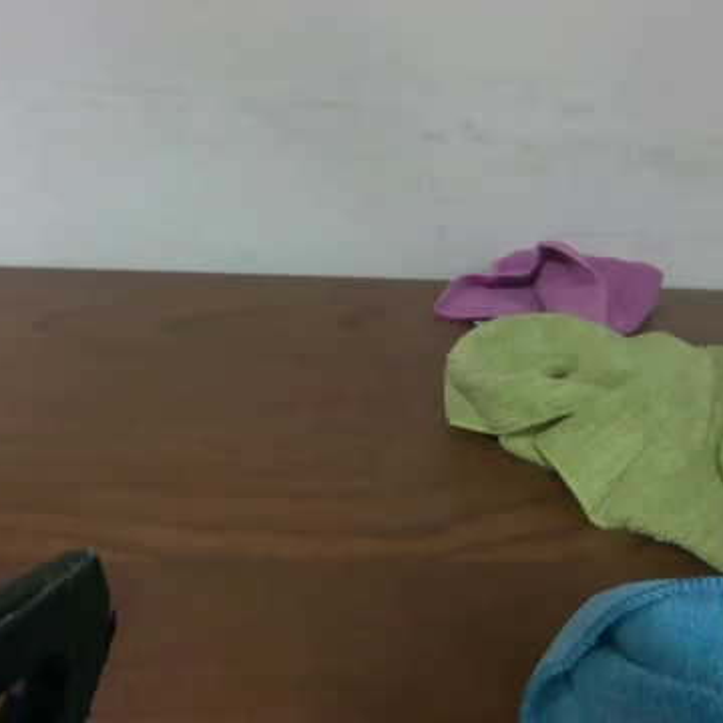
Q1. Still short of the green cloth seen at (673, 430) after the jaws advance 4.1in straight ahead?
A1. yes

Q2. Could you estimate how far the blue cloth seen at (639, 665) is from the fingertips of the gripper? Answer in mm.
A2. 161mm

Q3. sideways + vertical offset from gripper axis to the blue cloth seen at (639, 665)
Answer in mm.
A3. right by 76mm and down by 114mm

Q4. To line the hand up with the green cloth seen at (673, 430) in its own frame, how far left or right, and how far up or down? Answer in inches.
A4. right by 5.7in and down by 4.5in

